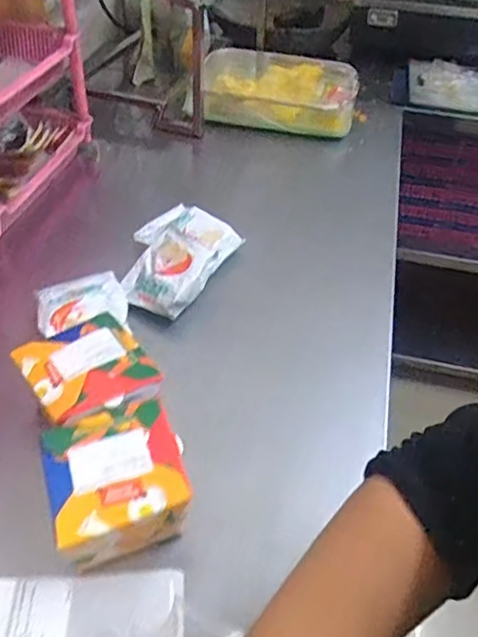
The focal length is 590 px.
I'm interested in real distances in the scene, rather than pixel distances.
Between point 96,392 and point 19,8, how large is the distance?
1.962 ft

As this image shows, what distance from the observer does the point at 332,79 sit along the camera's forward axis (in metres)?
1.00

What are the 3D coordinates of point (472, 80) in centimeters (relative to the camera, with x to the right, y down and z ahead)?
(47.4, -48.4, 115.1)

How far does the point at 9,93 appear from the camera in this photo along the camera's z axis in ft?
2.26

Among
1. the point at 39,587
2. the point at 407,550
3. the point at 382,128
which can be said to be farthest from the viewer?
the point at 382,128

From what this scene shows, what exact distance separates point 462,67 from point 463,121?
11.5cm

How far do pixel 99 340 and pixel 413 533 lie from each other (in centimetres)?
33.2

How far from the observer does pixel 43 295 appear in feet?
2.14

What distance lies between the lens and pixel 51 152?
0.85 metres

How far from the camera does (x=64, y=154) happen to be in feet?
2.78

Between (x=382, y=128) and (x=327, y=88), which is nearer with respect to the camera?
(x=327, y=88)

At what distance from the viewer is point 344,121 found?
0.99 meters

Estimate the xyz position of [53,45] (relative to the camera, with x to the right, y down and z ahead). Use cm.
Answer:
(-25.9, -38.0, 79.6)

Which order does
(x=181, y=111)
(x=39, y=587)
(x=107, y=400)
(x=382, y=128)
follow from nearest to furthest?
1. (x=39, y=587)
2. (x=107, y=400)
3. (x=181, y=111)
4. (x=382, y=128)

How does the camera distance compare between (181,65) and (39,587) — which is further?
(181,65)

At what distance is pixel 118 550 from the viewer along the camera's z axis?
1.567ft

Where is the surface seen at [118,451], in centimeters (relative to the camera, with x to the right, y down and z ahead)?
(-9.5, 10.3, 47.3)

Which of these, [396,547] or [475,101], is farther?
[475,101]

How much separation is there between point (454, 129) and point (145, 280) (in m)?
0.79

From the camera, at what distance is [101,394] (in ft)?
1.69

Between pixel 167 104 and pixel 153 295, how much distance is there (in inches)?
17.72

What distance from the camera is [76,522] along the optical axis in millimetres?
437

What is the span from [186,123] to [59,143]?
9.63 inches
